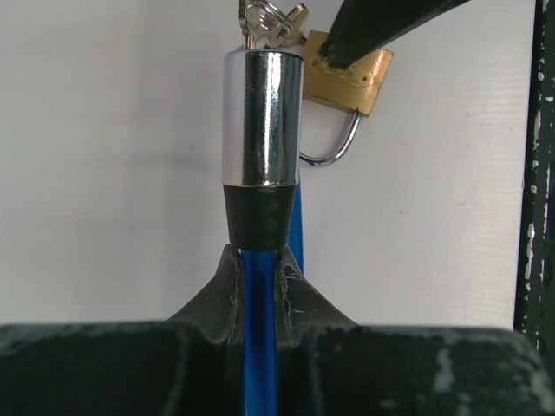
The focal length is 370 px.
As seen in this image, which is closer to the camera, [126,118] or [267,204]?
[267,204]

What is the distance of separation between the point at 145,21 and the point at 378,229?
27.6cm

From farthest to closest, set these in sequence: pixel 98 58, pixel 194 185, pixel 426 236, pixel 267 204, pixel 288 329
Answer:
pixel 98 58
pixel 194 185
pixel 426 236
pixel 267 204
pixel 288 329

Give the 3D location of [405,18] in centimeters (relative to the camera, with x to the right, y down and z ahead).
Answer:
(4.8, -7.1, 14.0)

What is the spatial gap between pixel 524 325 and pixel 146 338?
304mm

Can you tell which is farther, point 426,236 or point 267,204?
point 426,236

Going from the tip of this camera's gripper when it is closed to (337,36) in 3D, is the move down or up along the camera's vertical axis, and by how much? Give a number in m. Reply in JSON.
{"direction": "up", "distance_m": 0.089}

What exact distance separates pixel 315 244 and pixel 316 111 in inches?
4.21

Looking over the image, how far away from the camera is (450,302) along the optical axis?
0.276 m

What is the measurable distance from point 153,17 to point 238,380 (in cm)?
35.9

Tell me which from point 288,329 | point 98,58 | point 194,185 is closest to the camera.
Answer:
point 288,329

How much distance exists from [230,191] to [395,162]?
203mm

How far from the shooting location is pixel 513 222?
27.0 cm

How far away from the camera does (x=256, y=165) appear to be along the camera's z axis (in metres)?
0.111

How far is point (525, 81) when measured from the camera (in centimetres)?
27.2

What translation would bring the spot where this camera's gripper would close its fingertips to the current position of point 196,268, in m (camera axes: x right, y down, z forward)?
(-0.064, 0.033, 0.167)

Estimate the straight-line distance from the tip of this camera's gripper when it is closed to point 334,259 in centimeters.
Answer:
15.5

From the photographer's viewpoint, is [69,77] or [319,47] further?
[69,77]

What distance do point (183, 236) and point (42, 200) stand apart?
0.497 feet

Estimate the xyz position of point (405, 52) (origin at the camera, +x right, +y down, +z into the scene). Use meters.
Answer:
(0.098, -0.120, 0.289)

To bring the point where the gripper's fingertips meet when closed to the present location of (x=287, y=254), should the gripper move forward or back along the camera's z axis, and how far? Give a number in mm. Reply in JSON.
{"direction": "back", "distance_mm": 23}

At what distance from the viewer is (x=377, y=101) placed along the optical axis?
292mm

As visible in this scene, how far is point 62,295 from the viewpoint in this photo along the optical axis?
0.342m

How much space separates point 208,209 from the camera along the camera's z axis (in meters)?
0.316

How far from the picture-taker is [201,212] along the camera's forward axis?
31.8 cm

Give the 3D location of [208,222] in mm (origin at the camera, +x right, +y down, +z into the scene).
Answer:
(-59, 12, 316)

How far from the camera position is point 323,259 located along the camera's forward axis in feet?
0.969
